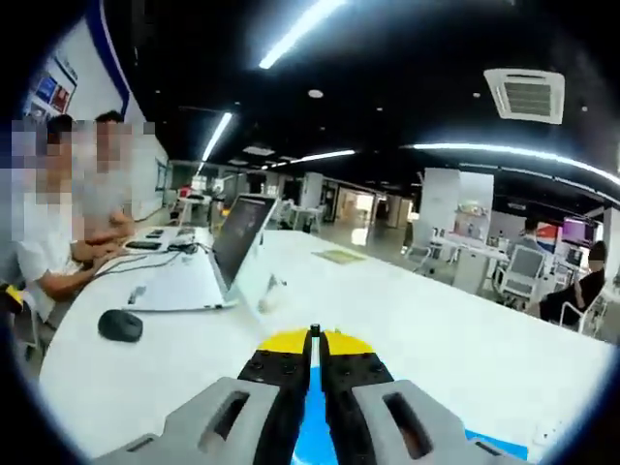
**How far does the spot at pixel (229, 246) lie from the point of view of this shot? Round it.**
Relative to the camera, the spot at pixel (229, 246) sits at a depth of 0.51 m.

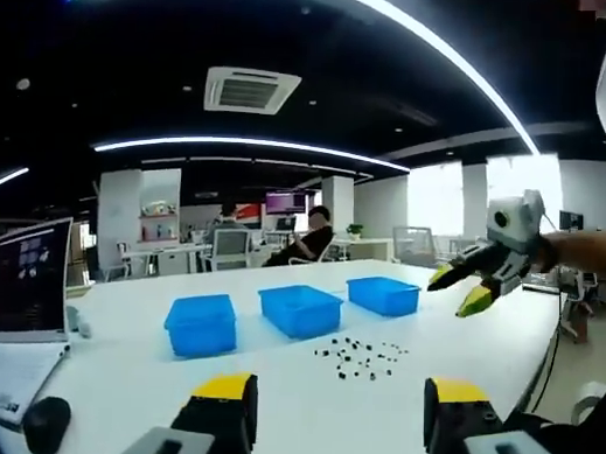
**How far does the spot at pixel (242, 291) lie from the point of view of this shot? Round it.**
Relative to the camera, the spot at pixel (242, 291) sits at a depth of 0.74 m.

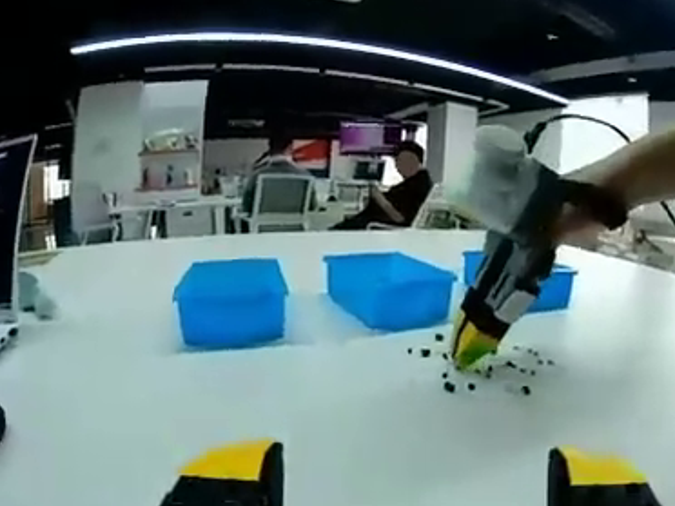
**How far does the spot at pixel (149, 180) lie from the point of view of this shot? Round it.**
Relative to the camera, the spot at pixel (149, 180) sits at a depth of 3.68 m.

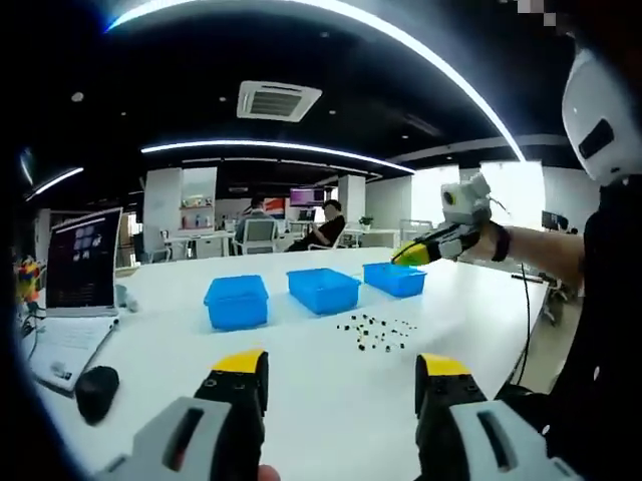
**How far does the spot at pixel (218, 293) lie from the point of view of this shot? Round it.**
Relative to the camera, the spot at pixel (218, 293) sits at a depth of 0.44 m.

